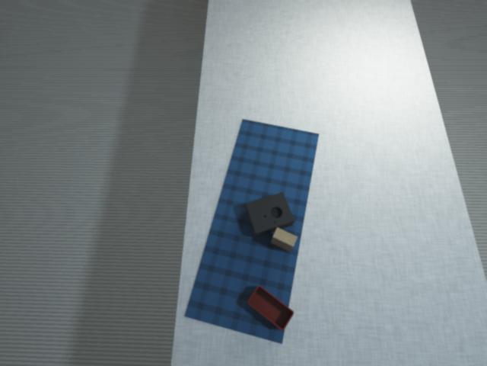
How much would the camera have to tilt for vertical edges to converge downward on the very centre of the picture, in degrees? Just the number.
22
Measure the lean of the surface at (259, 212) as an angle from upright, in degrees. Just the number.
89
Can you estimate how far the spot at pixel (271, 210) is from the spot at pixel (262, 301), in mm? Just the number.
201
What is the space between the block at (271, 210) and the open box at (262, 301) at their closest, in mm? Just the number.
109
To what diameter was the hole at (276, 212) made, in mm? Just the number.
27
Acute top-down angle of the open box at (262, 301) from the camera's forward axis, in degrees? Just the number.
50
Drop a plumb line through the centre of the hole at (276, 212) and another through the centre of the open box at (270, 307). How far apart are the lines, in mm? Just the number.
202
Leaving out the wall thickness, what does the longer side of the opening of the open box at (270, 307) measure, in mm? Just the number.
86
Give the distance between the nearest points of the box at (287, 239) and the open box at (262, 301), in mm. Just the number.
100
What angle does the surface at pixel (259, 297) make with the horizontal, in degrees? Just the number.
0
